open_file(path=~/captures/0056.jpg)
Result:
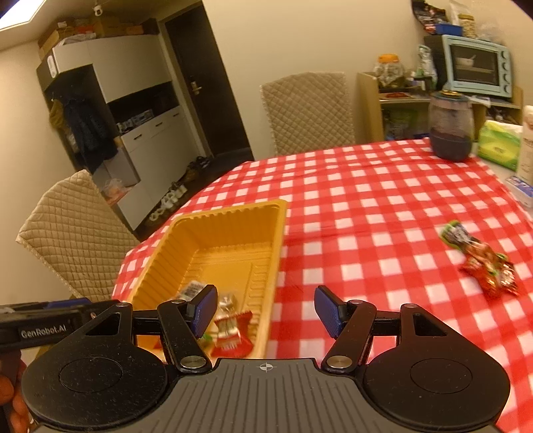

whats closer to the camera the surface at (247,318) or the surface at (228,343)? The surface at (228,343)
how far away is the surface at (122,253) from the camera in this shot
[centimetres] 94.7 centimetres
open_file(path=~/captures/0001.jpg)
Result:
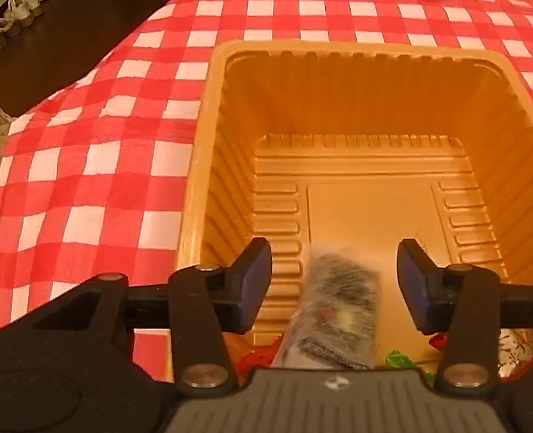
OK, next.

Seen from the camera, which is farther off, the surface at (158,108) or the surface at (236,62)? The surface at (158,108)
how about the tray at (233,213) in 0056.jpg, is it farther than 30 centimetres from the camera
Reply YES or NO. YES
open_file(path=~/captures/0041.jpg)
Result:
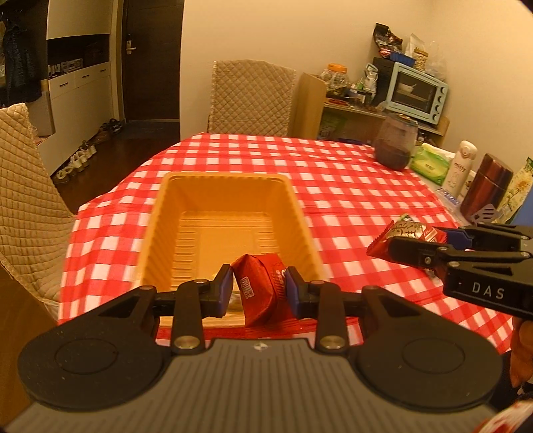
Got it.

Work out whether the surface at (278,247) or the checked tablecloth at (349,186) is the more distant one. The checked tablecloth at (349,186)
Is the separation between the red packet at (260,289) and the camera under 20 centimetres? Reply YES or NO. YES
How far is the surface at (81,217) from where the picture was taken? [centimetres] 39.2 centimetres
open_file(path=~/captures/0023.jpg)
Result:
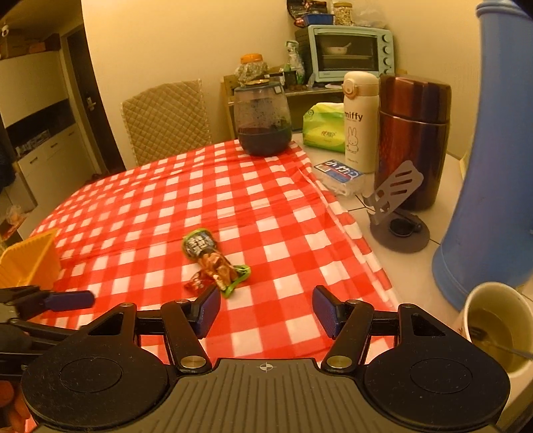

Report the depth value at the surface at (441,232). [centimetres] 29.3 centimetres
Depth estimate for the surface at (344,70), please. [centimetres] 98.5 centimetres
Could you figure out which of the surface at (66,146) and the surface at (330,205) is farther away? The surface at (66,146)
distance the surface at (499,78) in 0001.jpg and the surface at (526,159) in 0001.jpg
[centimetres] 7.0 centimetres
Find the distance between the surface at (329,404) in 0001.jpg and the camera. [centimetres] 6.0 centimetres
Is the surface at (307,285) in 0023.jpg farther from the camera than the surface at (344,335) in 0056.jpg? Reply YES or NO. YES
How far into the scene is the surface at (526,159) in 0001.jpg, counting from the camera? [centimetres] 24.4 centimetres
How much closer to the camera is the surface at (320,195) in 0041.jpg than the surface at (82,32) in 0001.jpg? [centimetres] 126.1 centimetres
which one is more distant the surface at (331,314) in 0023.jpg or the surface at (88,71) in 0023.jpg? The surface at (88,71) in 0023.jpg
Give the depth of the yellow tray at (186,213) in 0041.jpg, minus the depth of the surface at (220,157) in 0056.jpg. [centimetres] -283.7 centimetres
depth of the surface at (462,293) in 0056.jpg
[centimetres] 23.9 centimetres
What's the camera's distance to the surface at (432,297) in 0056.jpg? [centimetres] 25.4 centimetres
